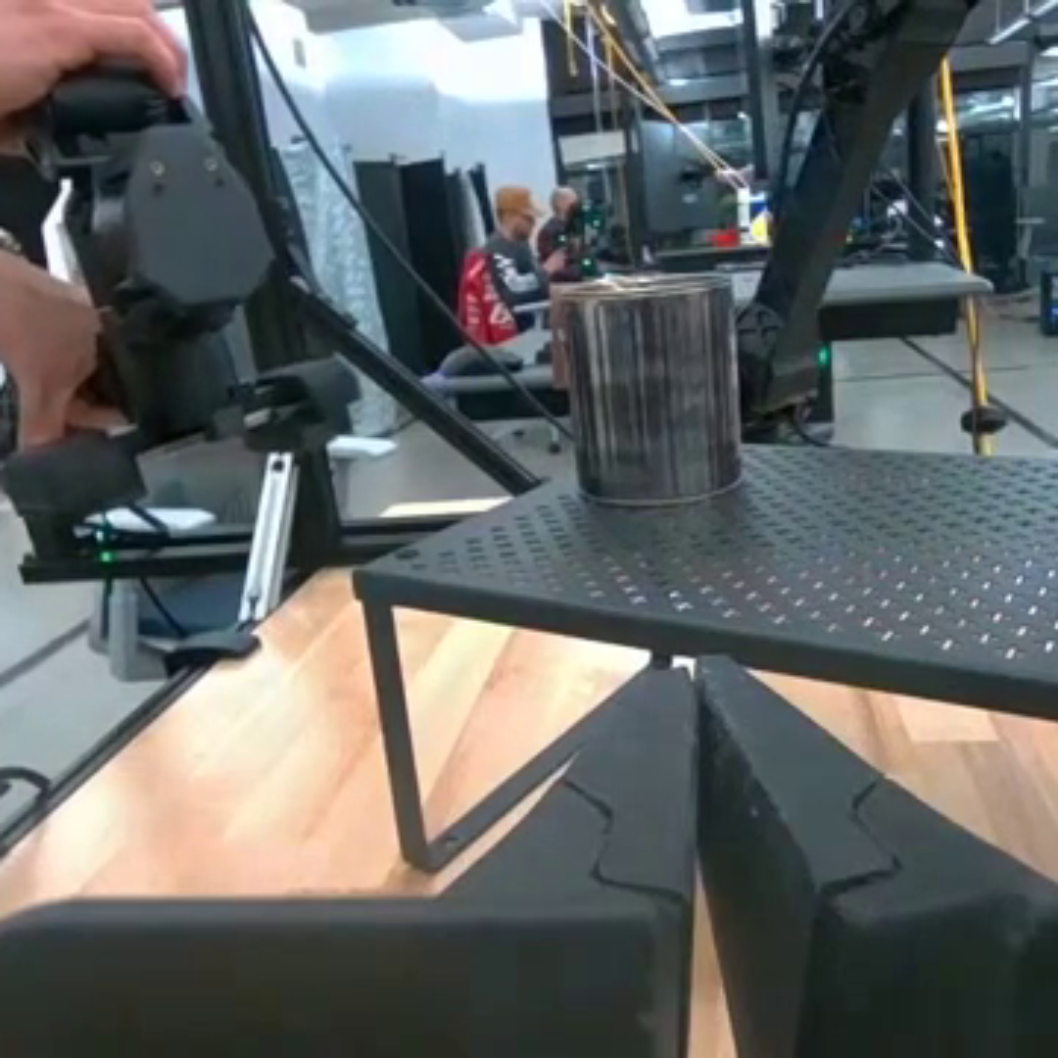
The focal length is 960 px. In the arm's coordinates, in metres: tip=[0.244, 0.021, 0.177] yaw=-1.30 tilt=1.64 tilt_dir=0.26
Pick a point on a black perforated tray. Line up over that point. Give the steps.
Black perforated tray: at (947, 577)
Spot straight below the gripper: below the image
Offset right in the image ≈ 0.093 m
Offset up in the image ≈ 0.185 m
Image right, in the arm's axes = (cos(yaw), sin(yaw)) = (cos(-1.30), sin(-1.30)) = (0.267, -0.964)
Image up, in the arm's axes = (-sin(yaw), cos(yaw)) = (0.964, 0.267)
Move = offset right × image right + offset up × image up = 0.093 × (0.267, -0.964) + 0.185 × (0.964, 0.267) = (0.203, -0.040) m
Goal = tip + move = (0.244, 0.021) + (0.203, -0.040) = (0.447, -0.019) m
Distance to move = √(0.203² + (-0.040)²) = 0.207 m
Lined up already (within 0.02 m)? 0.207 ≥ 0.02, so no
